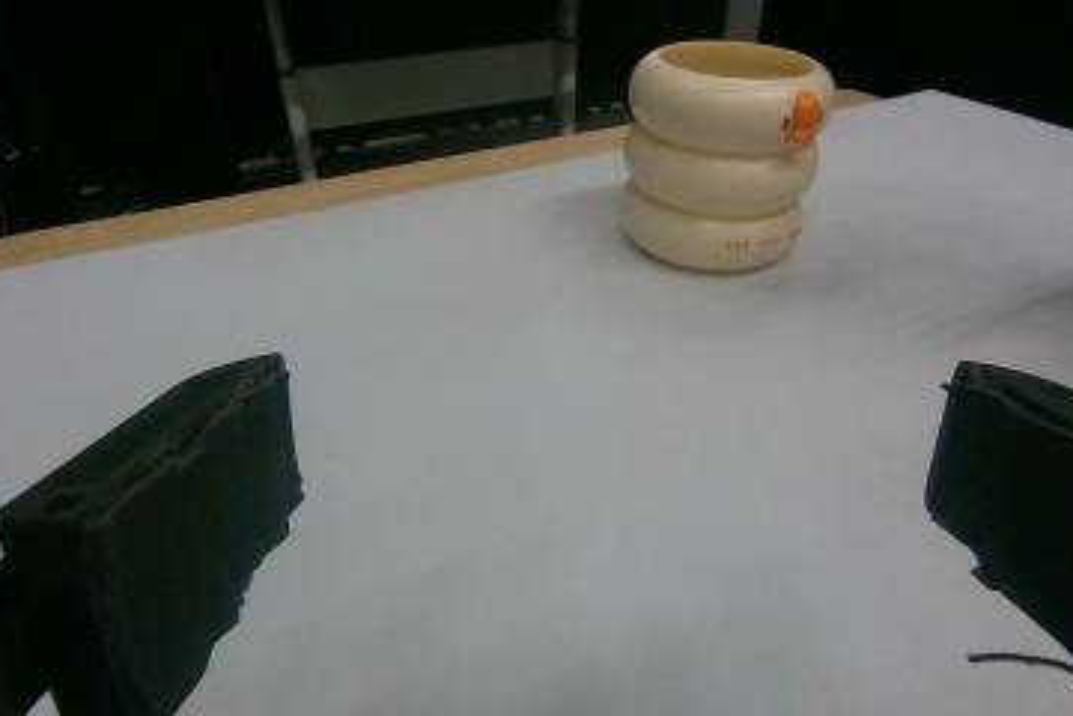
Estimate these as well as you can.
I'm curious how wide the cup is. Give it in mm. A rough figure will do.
95
